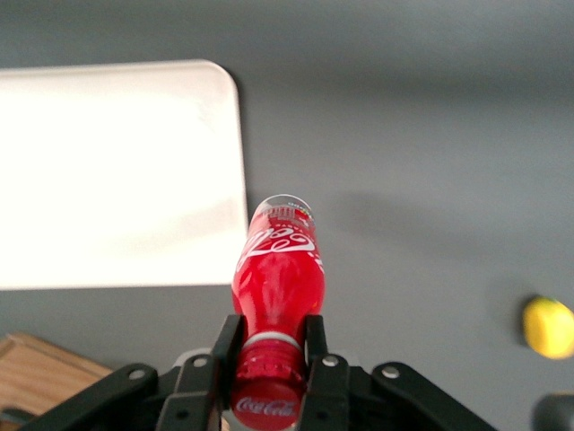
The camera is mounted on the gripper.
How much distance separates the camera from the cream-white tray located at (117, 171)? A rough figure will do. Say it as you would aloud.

sixteen inches

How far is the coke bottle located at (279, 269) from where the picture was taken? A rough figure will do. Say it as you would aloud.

six inches

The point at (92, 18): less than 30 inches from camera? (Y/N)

Y

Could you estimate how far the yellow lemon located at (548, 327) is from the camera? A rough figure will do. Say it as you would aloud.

seventeen inches

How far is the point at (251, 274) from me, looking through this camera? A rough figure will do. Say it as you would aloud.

six inches

